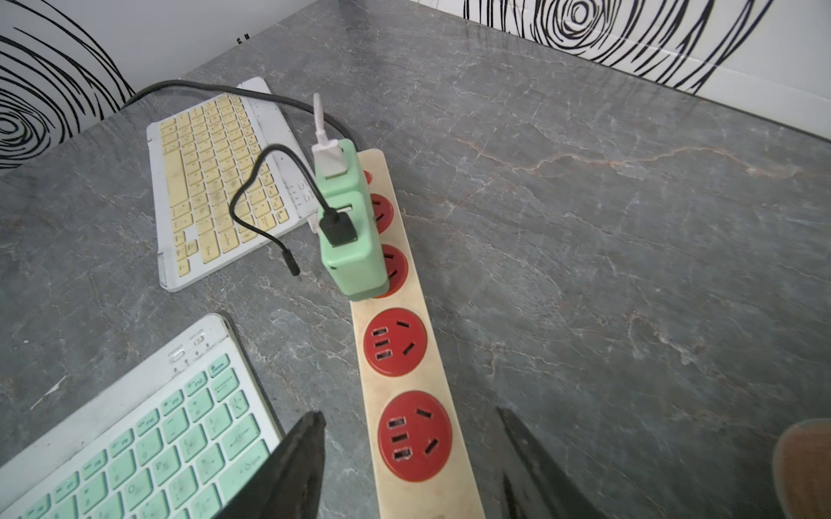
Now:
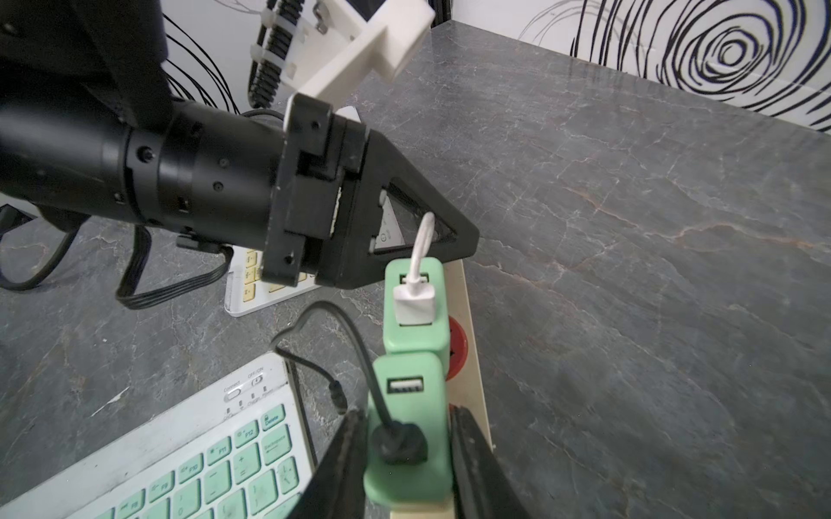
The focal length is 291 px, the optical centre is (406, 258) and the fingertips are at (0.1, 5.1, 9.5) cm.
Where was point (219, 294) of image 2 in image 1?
[146, 276]
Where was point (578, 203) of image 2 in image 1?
[465, 151]
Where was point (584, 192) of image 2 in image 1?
[469, 141]
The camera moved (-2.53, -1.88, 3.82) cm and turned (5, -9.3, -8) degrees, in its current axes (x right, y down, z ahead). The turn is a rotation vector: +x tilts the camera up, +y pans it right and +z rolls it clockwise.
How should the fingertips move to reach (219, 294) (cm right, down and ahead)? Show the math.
In image 1: (146, 276)
Lens distortion: small
Without the rotation = (146, 276) rotated by (-5, 9.3, 8) degrees = (218, 269)
Parallax in y = 269 - 294 = -25 px
Pixels from centre = 269 - 258 = 11 px
Depth = (focal length · move down - pixels from centre · move ahead) / parallax = (291 · (-1.88) - 11 · 3.82) / (-25) = (-547.08 - 42.02) / (-25) = -589.1 / (-25) = 23.6 cm
Right of the camera ≈ -15.2 cm
Down from the camera ≈ 2.7 cm
From the fingertips = (right, down, depth) - fingertips = (-15.2, 2.7, 23.6) - (0.1, 5.1, 9.5) = (-15.3, -2.4, 14.1) cm
Would the fingertips close on that exact spot? no
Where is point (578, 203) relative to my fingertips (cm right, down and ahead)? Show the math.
In image 1: (465, 151)
Lens distortion: small
Without the rotation = (465, 151) rotated by (-5, 9.3, 8) degrees = (527, 187)
Parallax in x = 527 - 578 = -51 px
Pixels from centre = 527 - 406 = 121 px
Depth = (focal length · move right - pixels from centre · move ahead) / parallax = (291 · (-2.53) - 121 · 3.82) / (-51) = (-736.23 - 462.22) / (-51) = -1198.45 / (-51) = 23.5 cm
Right of the camera ≈ 13.9 cm
Down from the camera ≈ -4.1 cm
From the fingertips = (right, down, depth) - fingertips = (13.9, -4.1, 23.5) - (0.1, 5.1, 9.5) = (13.8, -9.2, 14.0) cm
Would the fingertips close on that exact spot? no
